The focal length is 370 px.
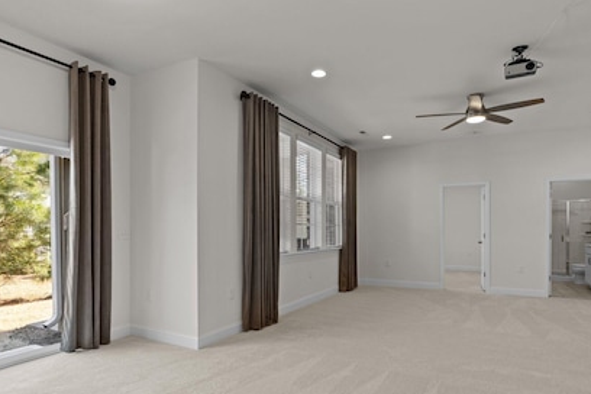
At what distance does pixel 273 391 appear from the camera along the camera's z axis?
2.58 meters

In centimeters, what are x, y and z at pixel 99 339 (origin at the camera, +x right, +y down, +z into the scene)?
(-192, 141, 364)

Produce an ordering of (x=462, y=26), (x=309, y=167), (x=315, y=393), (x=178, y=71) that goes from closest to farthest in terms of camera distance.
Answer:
(x=315, y=393) → (x=462, y=26) → (x=178, y=71) → (x=309, y=167)

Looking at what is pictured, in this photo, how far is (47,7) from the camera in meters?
3.00

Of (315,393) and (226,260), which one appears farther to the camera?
(226,260)

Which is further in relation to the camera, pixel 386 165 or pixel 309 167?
pixel 386 165

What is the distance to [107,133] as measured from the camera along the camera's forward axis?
3.87 m

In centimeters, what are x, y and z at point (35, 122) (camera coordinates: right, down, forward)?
(-231, -65, 349)

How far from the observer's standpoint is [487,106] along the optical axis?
5.05 m

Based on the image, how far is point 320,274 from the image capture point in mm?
6137

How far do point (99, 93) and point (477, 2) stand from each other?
342 centimetres

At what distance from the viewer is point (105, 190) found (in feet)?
12.5

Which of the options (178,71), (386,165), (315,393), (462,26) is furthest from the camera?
(386,165)

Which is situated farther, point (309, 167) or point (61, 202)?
point (309, 167)

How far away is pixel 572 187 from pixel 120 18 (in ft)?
30.2

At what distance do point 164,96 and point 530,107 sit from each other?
4.73m

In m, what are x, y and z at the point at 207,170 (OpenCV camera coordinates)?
(-0.89, -0.26, 3.87)

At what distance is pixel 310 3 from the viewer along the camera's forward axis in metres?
2.83

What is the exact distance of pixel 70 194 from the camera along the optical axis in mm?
3588

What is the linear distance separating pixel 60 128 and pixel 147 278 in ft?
5.50

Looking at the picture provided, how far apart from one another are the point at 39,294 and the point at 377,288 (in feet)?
17.9

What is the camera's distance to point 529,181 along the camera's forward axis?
641 centimetres

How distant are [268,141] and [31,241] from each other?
2.72 m
